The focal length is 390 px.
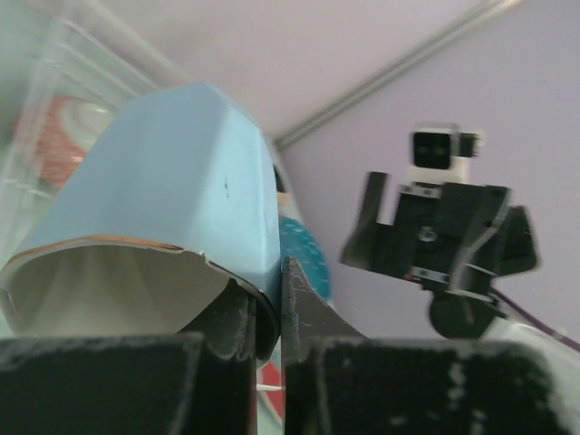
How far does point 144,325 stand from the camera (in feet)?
0.49

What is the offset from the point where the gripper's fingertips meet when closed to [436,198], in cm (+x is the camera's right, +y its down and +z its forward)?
(15.0, -3.6, 23.6)

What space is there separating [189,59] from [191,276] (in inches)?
24.65

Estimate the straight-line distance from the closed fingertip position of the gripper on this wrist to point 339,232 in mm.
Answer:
801

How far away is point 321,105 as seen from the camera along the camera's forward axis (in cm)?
95.7

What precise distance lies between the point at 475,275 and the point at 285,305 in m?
0.29

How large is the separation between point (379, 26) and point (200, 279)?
0.77 metres

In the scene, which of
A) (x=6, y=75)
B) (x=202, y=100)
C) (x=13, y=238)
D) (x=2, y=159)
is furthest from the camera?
(x=6, y=75)

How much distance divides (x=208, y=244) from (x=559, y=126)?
847 millimetres

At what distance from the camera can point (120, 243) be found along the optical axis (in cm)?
9.8

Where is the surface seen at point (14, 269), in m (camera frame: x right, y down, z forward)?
(-0.077, 0.015, 0.106)

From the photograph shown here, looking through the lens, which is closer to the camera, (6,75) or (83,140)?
(83,140)

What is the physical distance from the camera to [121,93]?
1.918ft

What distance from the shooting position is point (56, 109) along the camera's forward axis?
14.88 inches

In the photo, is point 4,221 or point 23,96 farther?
point 23,96

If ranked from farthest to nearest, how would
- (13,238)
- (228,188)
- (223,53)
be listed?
(223,53) > (13,238) > (228,188)

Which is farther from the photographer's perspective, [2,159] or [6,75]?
[6,75]

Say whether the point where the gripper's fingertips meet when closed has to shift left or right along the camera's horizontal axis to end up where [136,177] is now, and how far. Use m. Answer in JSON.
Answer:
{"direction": "left", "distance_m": 0.040}

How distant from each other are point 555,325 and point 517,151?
0.33 metres

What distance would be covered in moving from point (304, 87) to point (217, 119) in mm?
770

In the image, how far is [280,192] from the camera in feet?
2.85

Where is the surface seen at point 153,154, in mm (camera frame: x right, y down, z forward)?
(-45, -21, 127)

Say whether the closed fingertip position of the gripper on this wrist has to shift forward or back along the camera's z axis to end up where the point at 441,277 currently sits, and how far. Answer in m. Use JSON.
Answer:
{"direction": "forward", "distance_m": 0.213}

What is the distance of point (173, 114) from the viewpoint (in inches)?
5.83

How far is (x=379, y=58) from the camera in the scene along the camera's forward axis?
0.86 meters

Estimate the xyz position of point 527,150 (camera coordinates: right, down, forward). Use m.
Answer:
(0.458, -0.129, 0.764)

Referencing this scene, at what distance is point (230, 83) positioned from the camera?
77.7cm
